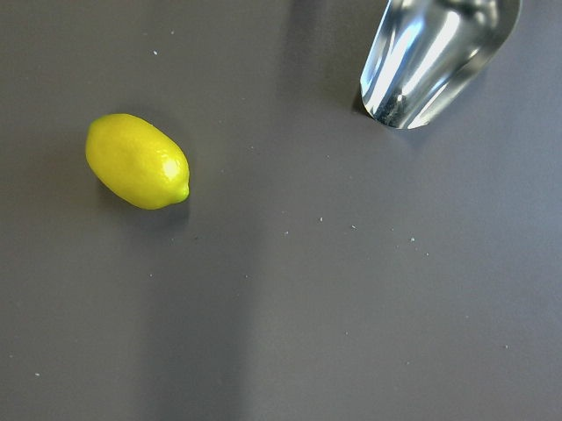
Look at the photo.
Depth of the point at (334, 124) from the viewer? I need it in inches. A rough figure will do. 14
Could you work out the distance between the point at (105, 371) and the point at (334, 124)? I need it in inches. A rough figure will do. 12
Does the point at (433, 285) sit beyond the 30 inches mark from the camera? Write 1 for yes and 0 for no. 0
